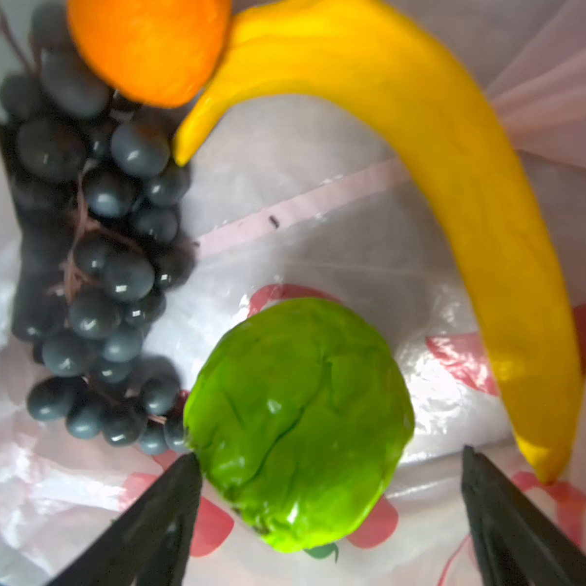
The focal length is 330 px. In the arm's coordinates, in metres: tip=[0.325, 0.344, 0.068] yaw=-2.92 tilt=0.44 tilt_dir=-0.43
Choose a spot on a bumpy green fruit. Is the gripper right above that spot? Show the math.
Bumpy green fruit: pixel (299, 421)
Going straight down, the gripper lands at: (325, 471)
Gap right in the picture ≈ -0.007 m
Gap up in the picture ≈ 0.015 m
Picture right, in the arm's axes = (cos(yaw), sin(yaw)) = (cos(-2.92), sin(-2.92)) = (-0.976, -0.220)
Picture up, in the arm's axes = (-sin(yaw), cos(yaw)) = (0.220, -0.976)
Move = gap right · picture right + gap up · picture up = -0.007 · (-0.976, -0.220) + 0.015 · (0.220, -0.976) = (0.010, -0.013) m
New position = tip + move = (0.325, 0.344) + (0.010, -0.013) = (0.335, 0.331) m
Distance to move = √(0.010² + (-0.013)²) = 0.016 m
Lined up (within 0.02 m)? 0.016 < 0.02, so yes
